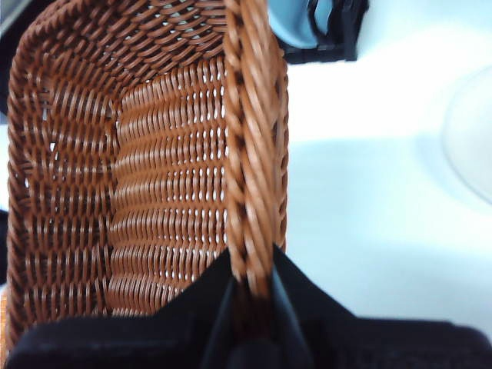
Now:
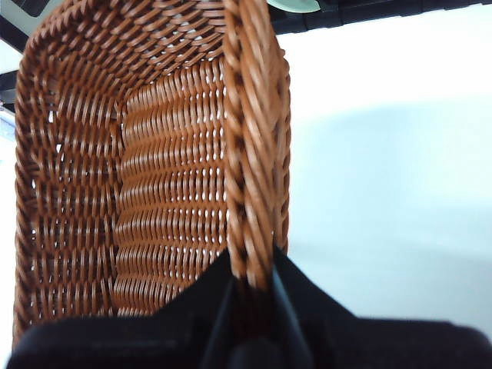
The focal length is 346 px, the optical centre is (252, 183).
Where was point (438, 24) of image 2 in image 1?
[315, 77]
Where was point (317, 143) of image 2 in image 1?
hidden
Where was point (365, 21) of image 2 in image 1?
hidden
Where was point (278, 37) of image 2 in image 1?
hidden
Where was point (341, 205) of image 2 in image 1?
hidden
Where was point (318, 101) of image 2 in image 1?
hidden
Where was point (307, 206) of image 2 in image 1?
hidden
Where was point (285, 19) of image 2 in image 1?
hidden
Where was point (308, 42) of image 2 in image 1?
hidden
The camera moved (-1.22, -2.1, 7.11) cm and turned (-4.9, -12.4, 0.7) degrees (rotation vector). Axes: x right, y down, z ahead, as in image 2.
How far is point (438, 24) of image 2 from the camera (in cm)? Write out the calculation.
Match in image 1: (315, 77)
Lens distortion: small
With the camera's turn undone = (315, 77) rotated by (4.9, 12.4, -0.7) degrees = (399, 34)
Shift in x = 399 − 438 = -39 px
Pixels from centre = 399 − 252 = 147 px
Depth = (focal length × move right − pixels from centre × move ahead) ÷ shift = (346 × (-1.22) − 147 × 7.11) ÷ (-39) = (-422.12 − 1045.17) ÷ (-39) = -1467.29 ÷ (-39) = 37.6 cm
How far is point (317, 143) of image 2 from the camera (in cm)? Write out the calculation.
Match in image 1: hidden, so can't triangulate
Depth by eye ≈ 38.1 cm
